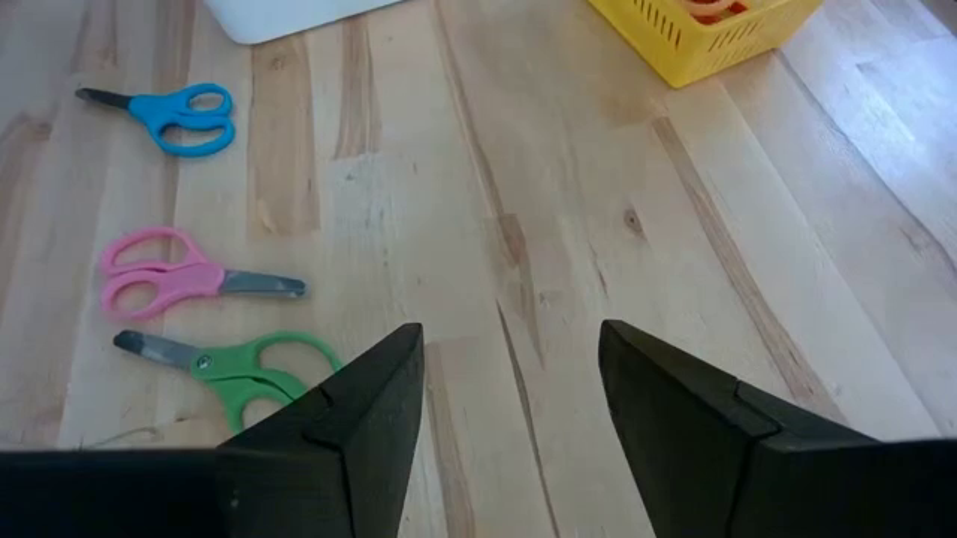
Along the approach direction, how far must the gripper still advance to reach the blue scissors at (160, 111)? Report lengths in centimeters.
23.7 cm.
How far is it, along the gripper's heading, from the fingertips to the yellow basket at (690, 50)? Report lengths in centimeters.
20.9 cm.
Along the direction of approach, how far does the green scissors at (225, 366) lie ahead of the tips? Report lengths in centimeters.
10.9 cm.
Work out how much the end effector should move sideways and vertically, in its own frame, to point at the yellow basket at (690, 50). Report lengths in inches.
Right: 4.4 in, then up: 2.9 in.
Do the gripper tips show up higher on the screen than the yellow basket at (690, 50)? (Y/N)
N.
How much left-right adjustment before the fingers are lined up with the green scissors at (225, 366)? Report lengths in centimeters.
Left: 13.4 cm.
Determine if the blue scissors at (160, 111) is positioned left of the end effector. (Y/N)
Y.
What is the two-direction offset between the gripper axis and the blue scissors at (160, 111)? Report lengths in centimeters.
Left: 21.9 cm, then up: 3.9 cm.
